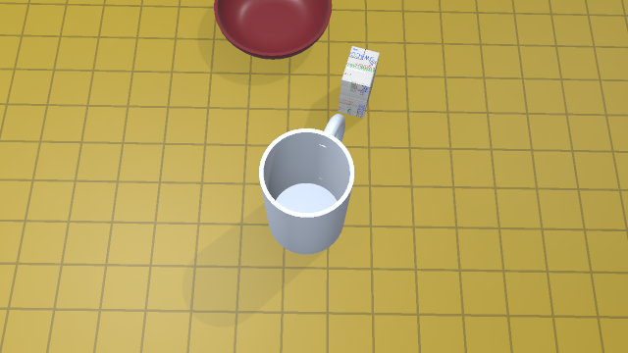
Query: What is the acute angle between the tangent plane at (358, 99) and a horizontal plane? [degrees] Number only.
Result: 90
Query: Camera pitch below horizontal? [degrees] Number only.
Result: 69
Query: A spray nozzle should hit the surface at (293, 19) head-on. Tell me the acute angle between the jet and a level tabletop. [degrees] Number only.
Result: 90
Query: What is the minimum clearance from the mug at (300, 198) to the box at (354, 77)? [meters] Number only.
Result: 0.038
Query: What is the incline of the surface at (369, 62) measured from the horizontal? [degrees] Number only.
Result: 0
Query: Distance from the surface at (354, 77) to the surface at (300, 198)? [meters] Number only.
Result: 0.115
